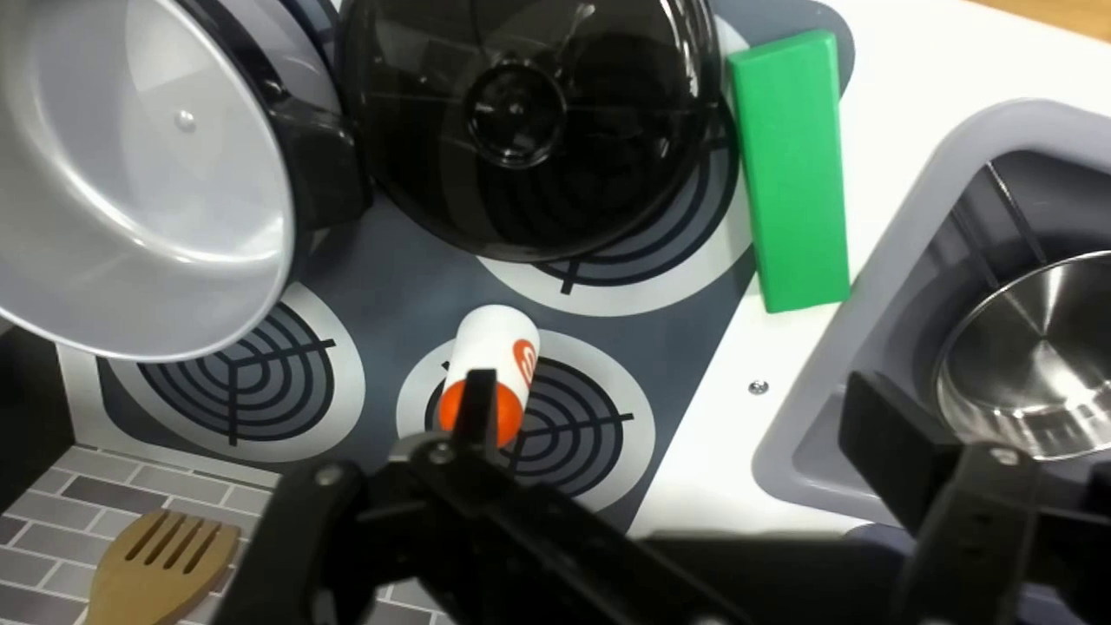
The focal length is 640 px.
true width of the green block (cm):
3.0
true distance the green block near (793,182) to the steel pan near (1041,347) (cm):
20.7
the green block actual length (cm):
9.1
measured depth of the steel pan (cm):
31.6
